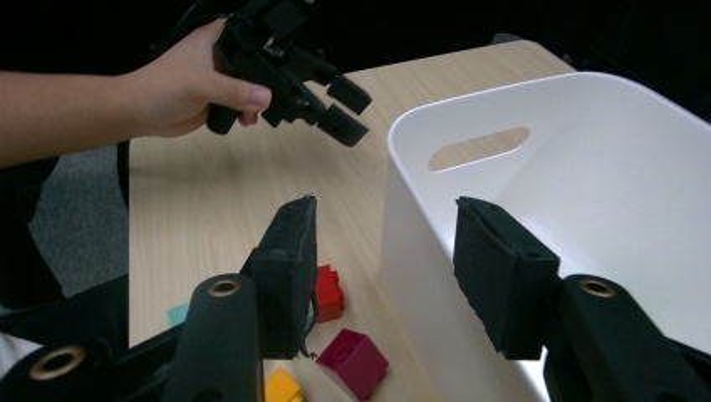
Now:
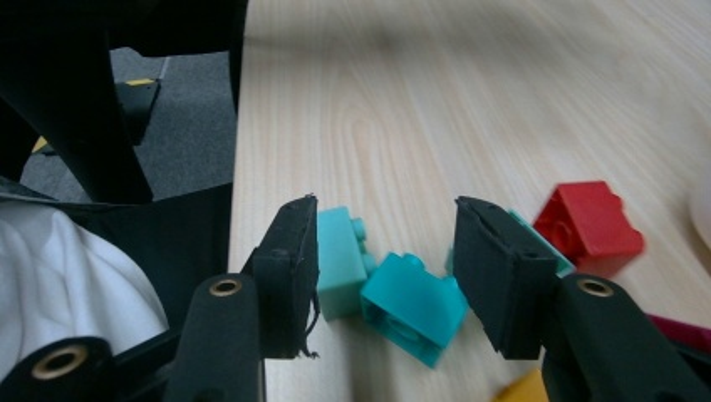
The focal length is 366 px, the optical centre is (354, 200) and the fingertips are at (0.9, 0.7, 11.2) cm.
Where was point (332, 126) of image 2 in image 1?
[195, 235]
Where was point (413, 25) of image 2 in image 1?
[252, 150]
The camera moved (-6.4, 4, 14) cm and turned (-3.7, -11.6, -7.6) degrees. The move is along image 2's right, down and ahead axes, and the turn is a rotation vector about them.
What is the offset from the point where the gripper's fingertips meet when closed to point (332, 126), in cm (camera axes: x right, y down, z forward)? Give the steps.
In image 1: (195, 235)
Lens distortion: small
With the camera's turn undone = (195, 235) rotated by (3.7, 11.6, 7.6) degrees = (276, 195)
Shift in y = 195 - 126 = 69 px
Pixels from centre = 195 - 200 = -5 px
Depth = (focal length * move down - pixels from centre * move ahead) / shift = (366 * 4 - (-5) * 14) / 69 = (1464 - (-70)) / 69 = 1534 / 69 = 22.2 cm
Right of the camera = (x - centre x) * depth / focal length = (332 - 354) * 22.2 / 366 = -1.3 cm
Down from the camera = (y - centre y) * depth / focal length = (126 - 200) * 22.2 / 366 = -4.5 cm
Offset = (right, down, depth) - fingertips = (-1.3, -4.5, 22.2) - (0.9, 0.7, 11.2) = (-2.2, -5.2, 11.0) cm
Is that point where the fingertips would close? no
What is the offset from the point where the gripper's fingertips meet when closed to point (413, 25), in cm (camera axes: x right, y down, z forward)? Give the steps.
In image 1: (252, 150)
Lens distortion: small
With the camera's turn undone = (252, 150) rotated by (3.7, 11.6, 7.6) degrees = (336, 120)
Shift in y = 120 - 25 = 95 px
Pixels from centre = 120 - 200 = -80 px
Depth = (focal length * move down - pixels from centre * move ahead) / shift = (366 * 4 - (-80) * 14) / 95 = (1464 - (-1120)) / 95 = 2584 / 95 = 27.2 cm
Right of the camera = (x - centre x) * depth / focal length = (413 - 354) * 27.2 / 366 = 4.4 cm
Down from the camera = (y - centre y) * depth / focal length = (25 - 200) * 27.2 / 366 = -13.0 cm
Offset = (right, down, depth) - fingertips = (4.4, -13.0, 27.2) - (0.9, 0.7, 11.2) = (3.5, -13.7, 16.0) cm
Is that point where the fingertips would close? no
